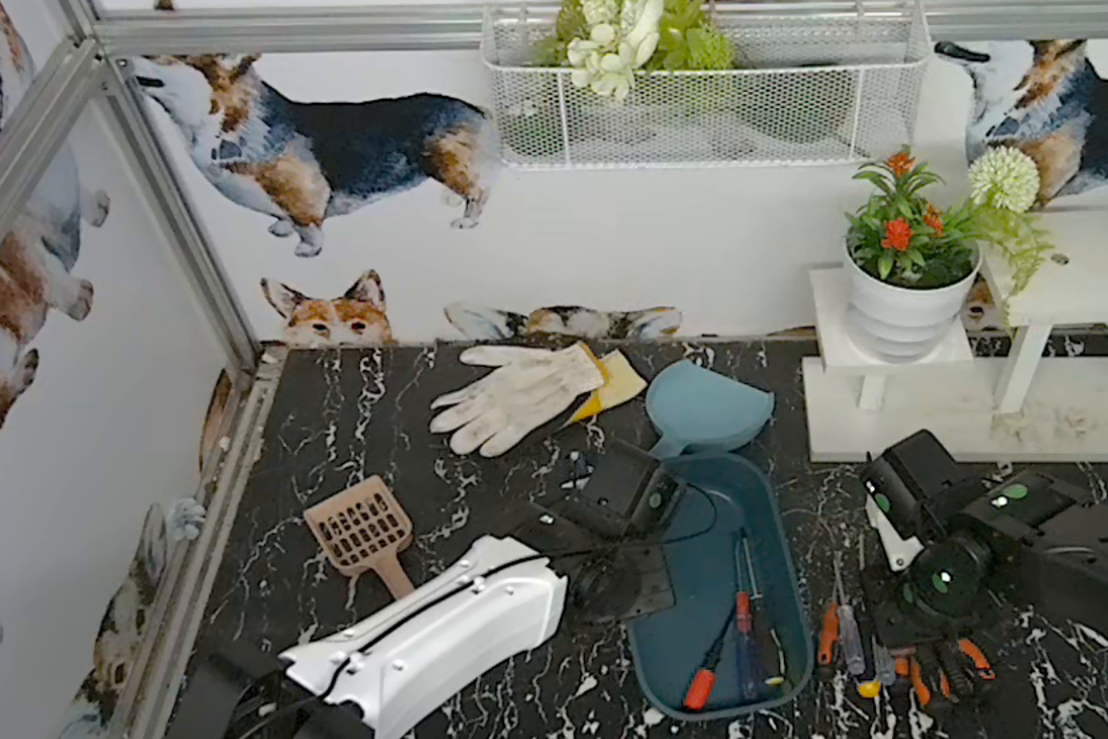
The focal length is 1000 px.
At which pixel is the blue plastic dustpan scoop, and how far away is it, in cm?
(690, 407), 117.0 cm
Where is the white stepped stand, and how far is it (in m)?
(1060, 354), 1.235 m
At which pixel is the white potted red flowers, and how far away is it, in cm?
(910, 259), 89.1 cm
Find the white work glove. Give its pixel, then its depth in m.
(522, 390), 1.166 m
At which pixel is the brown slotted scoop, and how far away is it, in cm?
(366, 527), 106.8 cm
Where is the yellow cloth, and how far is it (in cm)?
(619, 382), 119.4 cm
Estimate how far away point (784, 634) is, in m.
0.955
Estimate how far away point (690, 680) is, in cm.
93.1
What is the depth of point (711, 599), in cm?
96.9
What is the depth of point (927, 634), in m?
0.791
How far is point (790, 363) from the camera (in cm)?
122.5
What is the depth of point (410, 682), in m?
0.510
